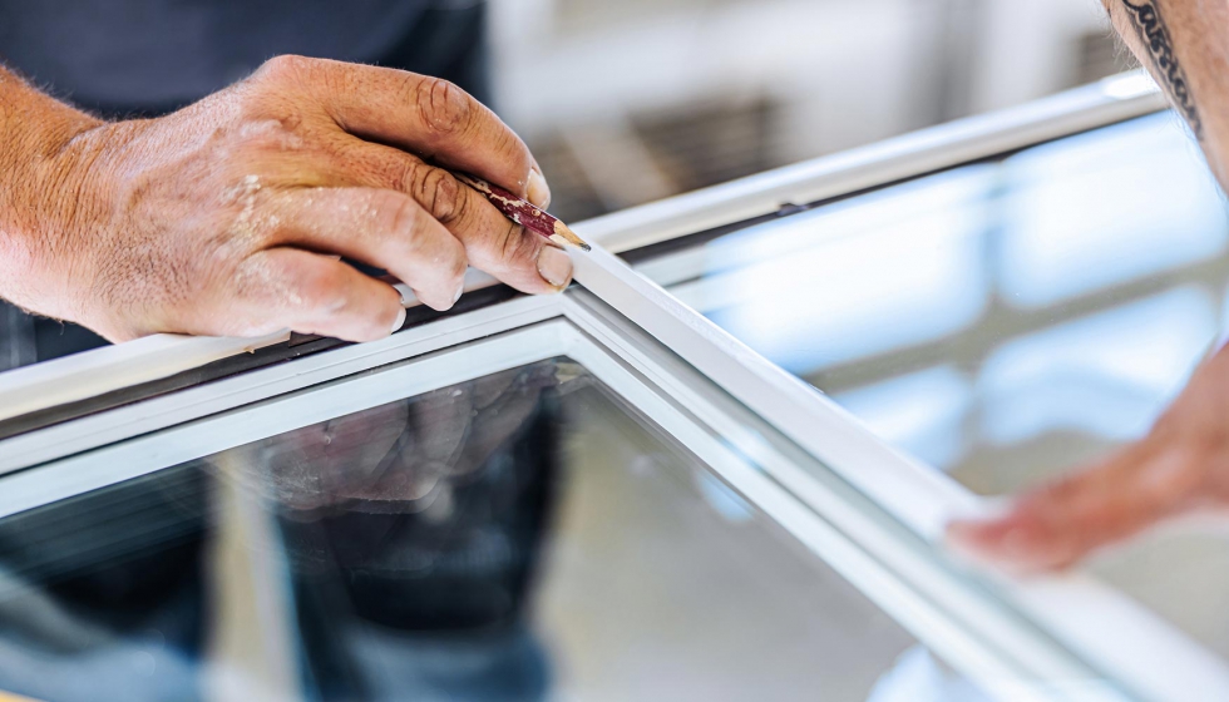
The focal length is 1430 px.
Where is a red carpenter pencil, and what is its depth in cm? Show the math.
Pixel: (524, 212)
Edge pixels: (454, 173), (588, 250)
Span in the image = sqrt((588 - 454)^2 + (250 - 173)^2) = 155 px
True span ≈ 4.6 cm
Depth = focal length * true span / span in the image = 1430 * 4.6 / 155 = 42.4 cm
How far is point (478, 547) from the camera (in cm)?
36.2
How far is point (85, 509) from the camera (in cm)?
36.9
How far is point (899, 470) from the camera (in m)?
0.332
